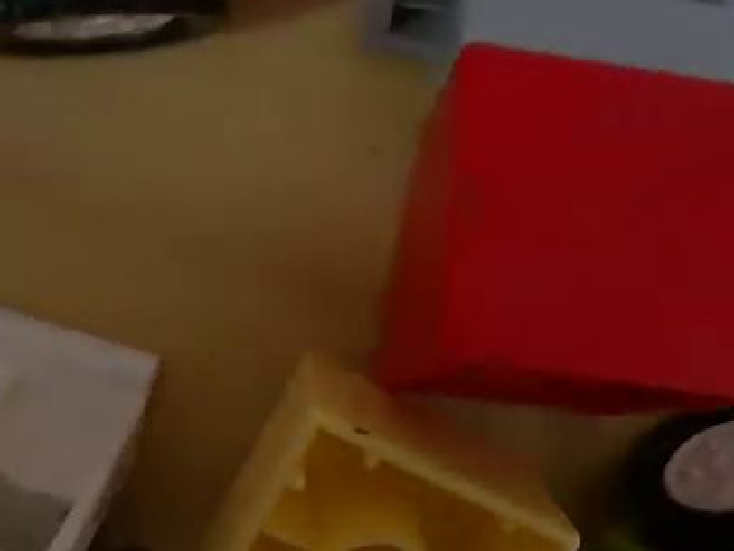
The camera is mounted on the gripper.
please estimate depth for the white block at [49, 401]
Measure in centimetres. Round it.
approximately 8 centimetres
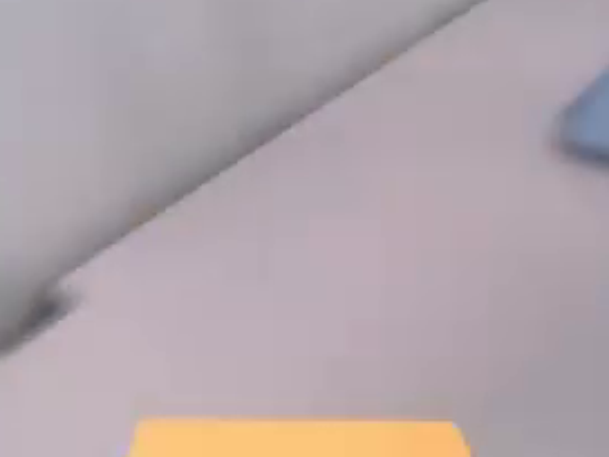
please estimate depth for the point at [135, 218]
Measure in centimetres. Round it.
approximately 63 centimetres
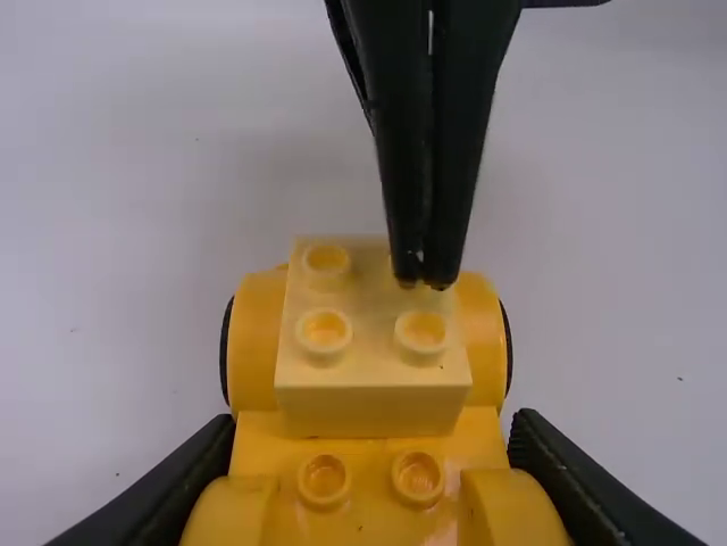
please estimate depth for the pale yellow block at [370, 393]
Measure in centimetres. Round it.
approximately 7 centimetres
